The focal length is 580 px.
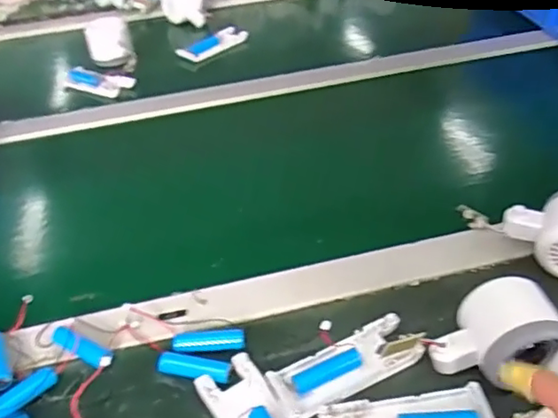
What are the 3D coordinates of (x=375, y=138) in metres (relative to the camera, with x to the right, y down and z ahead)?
(0.146, -0.107, 0.879)

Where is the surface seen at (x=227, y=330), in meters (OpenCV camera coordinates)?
(-0.039, 0.091, 0.432)

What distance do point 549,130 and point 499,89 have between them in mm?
88

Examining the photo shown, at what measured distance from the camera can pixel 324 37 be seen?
1.16 meters

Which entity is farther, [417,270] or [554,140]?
[554,140]

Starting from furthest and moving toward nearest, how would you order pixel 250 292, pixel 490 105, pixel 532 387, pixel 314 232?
pixel 314 232, pixel 490 105, pixel 250 292, pixel 532 387

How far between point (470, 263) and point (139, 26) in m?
0.75

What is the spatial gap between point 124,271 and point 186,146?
0.664 ft

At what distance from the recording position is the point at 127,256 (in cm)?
83.6

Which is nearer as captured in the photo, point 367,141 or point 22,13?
point 367,141

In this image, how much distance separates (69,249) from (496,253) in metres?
0.55

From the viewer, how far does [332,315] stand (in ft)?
1.44

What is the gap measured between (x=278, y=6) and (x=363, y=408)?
0.81 metres

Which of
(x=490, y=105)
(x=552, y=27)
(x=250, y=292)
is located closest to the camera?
(x=250, y=292)

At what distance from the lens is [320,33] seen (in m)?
1.16

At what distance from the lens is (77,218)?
0.77 m

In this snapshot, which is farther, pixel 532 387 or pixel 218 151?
pixel 218 151

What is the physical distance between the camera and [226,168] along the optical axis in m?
0.86

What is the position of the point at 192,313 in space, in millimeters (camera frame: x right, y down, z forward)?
(-68, 82, 454)

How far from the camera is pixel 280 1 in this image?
101.5 cm

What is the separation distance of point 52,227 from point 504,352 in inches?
23.26

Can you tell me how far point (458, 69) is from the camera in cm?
83.3

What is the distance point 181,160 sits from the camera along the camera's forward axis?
0.83 metres
